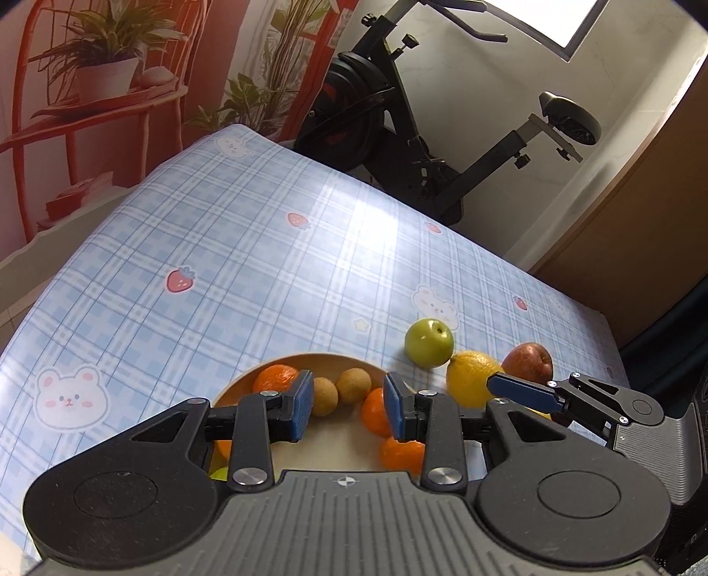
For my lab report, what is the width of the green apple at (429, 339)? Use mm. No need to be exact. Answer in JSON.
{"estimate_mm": 46}
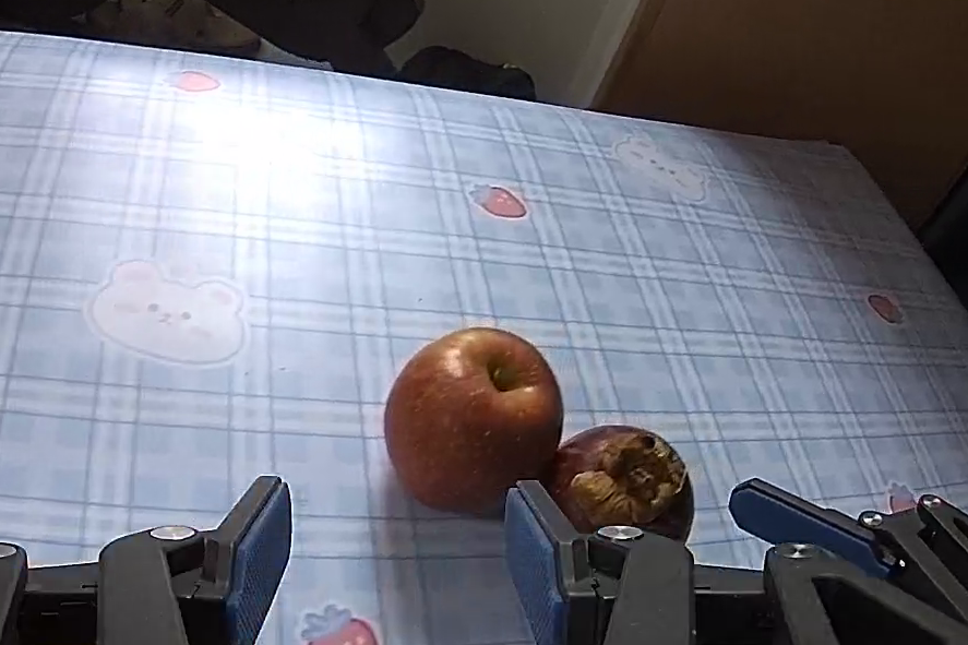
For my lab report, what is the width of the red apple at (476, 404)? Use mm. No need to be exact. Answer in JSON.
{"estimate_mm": 60}
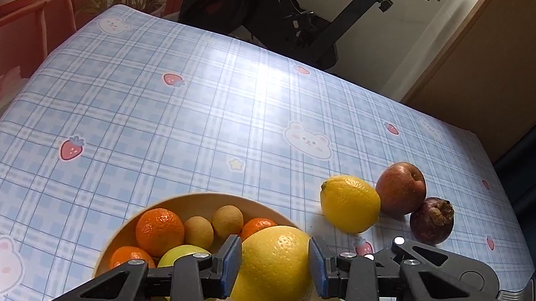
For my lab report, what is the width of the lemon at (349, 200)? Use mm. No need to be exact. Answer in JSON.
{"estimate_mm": 59}
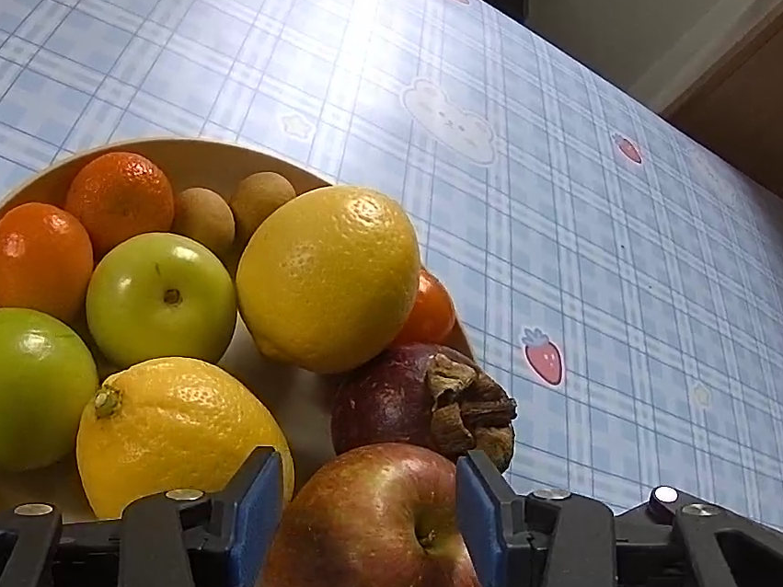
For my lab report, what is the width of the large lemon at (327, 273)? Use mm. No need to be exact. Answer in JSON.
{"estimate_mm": 56}
